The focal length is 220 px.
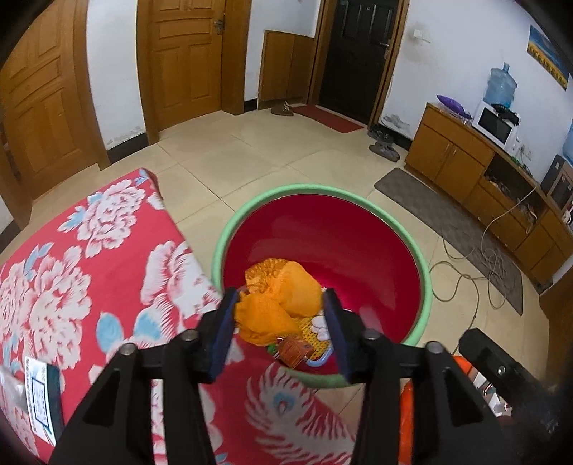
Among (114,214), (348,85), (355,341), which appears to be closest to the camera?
(355,341)

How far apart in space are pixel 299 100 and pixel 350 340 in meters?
2.777

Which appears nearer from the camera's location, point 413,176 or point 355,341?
point 355,341

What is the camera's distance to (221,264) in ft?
0.725

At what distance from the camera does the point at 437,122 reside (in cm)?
107.2

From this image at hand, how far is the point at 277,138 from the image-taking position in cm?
156.0

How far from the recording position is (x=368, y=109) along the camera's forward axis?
196.4 cm

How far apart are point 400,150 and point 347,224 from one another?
77.04 inches

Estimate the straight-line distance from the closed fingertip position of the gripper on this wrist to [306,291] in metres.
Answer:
0.016

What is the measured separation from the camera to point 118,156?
4.036 feet

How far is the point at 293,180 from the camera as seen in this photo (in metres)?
1.216

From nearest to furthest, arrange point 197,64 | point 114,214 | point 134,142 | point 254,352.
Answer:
1. point 254,352
2. point 114,214
3. point 134,142
4. point 197,64

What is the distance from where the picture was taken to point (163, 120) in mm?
1534

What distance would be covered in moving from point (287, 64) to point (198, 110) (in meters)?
1.030

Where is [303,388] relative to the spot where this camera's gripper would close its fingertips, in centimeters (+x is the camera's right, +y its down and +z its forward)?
(1.4, 7.5, 0.1)

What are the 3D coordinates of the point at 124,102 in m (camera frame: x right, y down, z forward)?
(-1.115, -0.943, 1.012)

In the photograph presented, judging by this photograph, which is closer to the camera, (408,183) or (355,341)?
(355,341)

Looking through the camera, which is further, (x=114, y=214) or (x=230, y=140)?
(x=230, y=140)

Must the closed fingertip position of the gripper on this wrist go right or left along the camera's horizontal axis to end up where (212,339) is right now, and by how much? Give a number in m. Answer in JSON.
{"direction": "left", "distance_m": 0.027}

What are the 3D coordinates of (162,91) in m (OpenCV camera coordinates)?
(-1.022, -1.225, 1.340)

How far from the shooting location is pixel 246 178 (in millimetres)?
1190

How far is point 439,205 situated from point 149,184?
1622mm

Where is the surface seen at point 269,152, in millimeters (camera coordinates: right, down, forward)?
(-100, -565, 1402)

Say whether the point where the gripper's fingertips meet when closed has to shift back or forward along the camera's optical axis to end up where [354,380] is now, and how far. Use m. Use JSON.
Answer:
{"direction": "back", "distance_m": 0.067}

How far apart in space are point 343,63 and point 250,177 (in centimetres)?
191.2

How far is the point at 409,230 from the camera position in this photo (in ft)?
3.470

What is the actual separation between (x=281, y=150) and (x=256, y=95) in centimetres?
97.5
